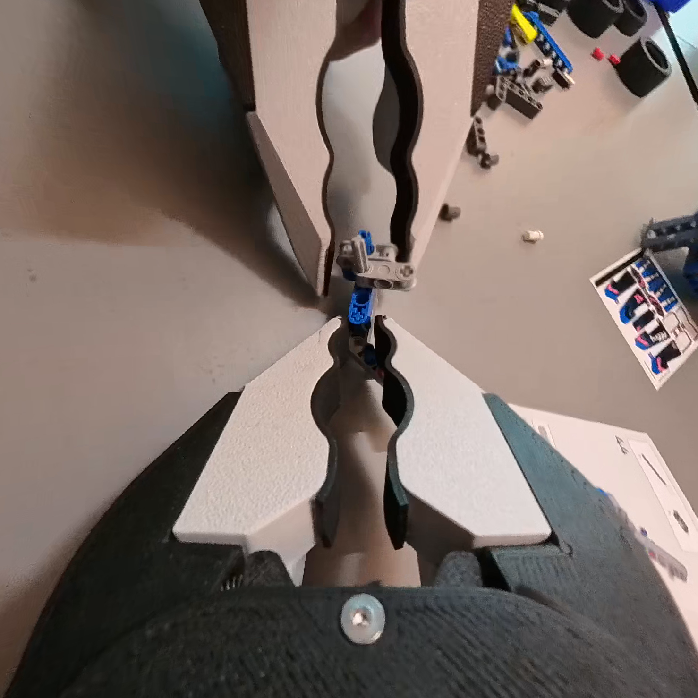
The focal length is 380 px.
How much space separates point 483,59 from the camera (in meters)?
0.123

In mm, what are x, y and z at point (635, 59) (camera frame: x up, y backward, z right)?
(254, -329, 252)

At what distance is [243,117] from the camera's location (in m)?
0.172

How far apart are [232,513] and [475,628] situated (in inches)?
1.65

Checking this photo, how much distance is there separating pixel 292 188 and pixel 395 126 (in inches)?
2.14

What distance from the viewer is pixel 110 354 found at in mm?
125

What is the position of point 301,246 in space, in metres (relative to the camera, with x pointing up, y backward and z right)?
(0.037, -0.139, -0.017)

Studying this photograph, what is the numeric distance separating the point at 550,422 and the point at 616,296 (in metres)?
0.117

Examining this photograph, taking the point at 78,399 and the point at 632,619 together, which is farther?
the point at 78,399

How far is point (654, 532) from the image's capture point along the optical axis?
0.550ft

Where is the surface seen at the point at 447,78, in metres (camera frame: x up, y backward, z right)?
(0.087, -0.122, 0.032)

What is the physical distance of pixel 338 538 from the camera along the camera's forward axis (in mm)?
134

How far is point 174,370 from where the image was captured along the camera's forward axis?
131mm

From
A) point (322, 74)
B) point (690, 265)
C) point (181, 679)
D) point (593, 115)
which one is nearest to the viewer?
point (181, 679)

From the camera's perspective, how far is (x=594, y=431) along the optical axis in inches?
7.63

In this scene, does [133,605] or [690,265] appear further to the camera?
[690,265]

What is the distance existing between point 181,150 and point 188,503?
0.472 feet

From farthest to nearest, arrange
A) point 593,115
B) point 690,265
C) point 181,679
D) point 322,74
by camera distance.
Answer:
point 593,115
point 690,265
point 322,74
point 181,679

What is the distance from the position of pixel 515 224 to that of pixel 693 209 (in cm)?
22.8

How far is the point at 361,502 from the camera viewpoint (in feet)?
0.463

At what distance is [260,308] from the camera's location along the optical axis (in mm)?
149

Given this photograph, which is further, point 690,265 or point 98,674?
point 690,265

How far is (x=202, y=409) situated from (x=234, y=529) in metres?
0.074
